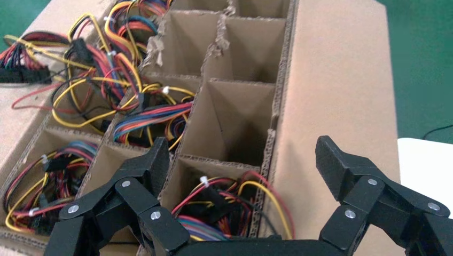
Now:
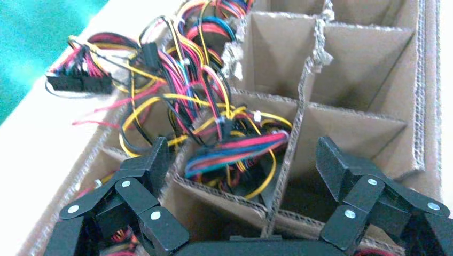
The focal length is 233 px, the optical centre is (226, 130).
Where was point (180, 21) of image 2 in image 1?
[110, 20]
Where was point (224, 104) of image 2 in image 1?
[142, 84]
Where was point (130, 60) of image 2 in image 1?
[65, 54]
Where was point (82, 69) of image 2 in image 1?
[19, 64]
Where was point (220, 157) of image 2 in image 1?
[139, 122]
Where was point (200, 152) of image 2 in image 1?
[123, 120]
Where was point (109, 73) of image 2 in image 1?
[45, 66]
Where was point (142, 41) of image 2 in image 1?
[73, 38]
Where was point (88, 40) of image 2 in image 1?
[24, 39]
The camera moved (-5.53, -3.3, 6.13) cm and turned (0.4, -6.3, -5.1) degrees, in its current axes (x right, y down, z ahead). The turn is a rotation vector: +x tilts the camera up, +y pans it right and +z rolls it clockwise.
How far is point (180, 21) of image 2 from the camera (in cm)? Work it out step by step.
Match in image 1: (110, 20)
Lens distortion: small
Without the rotation = (110, 20) rotated by (-0.4, 6.3, 5.1) degrees = (150, 18)
Parallax in x = 150 − 180 = -30 px
Pixels from centre = 150 − 226 = -76 px
Depth = (focal length × move right − pixels from centre × move ahead) ÷ parallax = (233 × (-5.53) − (-76) × 6.13) ÷ (-30) = (-1288.49 − (-465.88)) ÷ (-30) = -822.61 ÷ (-30) = 27.4 cm
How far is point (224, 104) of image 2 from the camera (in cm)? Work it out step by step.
Match in image 1: (142, 84)
Lens distortion: small
Without the rotation = (142, 84) rotated by (-0.4, 6.3, 5.1) degrees = (174, 81)
Parallax in x = 174 − 224 = -50 px
Pixels from centre = 174 − 226 = -52 px
Depth = (focal length × move right − pixels from centre × move ahead) ÷ parallax = (233 × (-5.53) − (-52) × 6.13) ÷ (-50) = (-1288.49 − (-318.76)) ÷ (-50) = -969.73 ÷ (-50) = 19.4 cm
